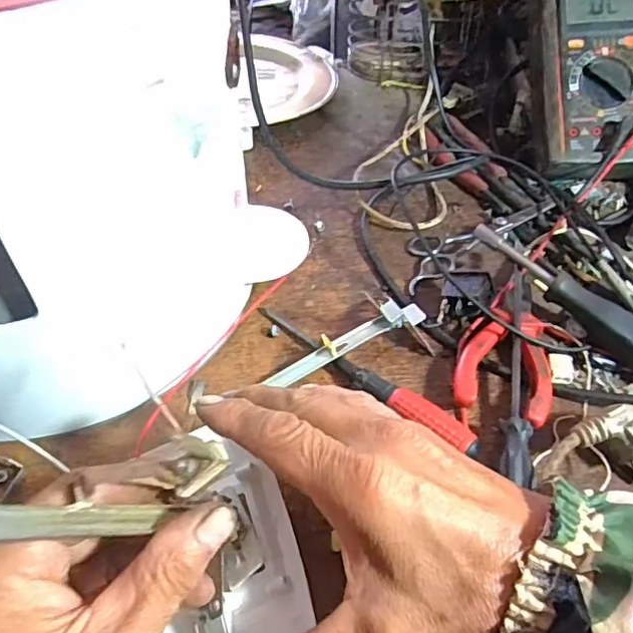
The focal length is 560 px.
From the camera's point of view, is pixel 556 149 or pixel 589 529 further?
pixel 556 149

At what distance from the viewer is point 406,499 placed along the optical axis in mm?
201

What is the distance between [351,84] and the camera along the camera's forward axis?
59.3cm

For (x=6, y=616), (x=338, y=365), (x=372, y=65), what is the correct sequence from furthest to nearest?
(x=372, y=65), (x=338, y=365), (x=6, y=616)

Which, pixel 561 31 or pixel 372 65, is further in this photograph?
pixel 372 65

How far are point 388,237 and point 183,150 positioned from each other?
212mm

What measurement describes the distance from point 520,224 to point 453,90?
0.204 m

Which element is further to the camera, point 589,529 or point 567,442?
point 567,442

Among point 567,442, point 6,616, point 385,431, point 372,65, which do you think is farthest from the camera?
point 372,65

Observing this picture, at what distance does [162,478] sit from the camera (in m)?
0.225

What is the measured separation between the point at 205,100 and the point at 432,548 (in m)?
0.215

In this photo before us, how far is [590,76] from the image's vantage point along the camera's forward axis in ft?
1.506

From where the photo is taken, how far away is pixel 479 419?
33.4 centimetres

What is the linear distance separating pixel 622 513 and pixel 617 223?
312 millimetres

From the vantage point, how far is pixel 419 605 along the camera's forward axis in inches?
7.88

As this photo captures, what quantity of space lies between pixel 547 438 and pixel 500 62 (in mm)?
436

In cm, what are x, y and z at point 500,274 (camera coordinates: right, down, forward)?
(14.1, -3.1, 41.9)

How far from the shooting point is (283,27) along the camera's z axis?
1.795 m

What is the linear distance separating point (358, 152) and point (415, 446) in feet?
1.153

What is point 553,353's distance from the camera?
361 millimetres

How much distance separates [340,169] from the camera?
0.492 m

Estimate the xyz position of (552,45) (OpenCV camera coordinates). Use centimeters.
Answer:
(19.5, -22.1, 45.8)

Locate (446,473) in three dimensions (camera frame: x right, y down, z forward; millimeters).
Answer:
(52, 63, 216)
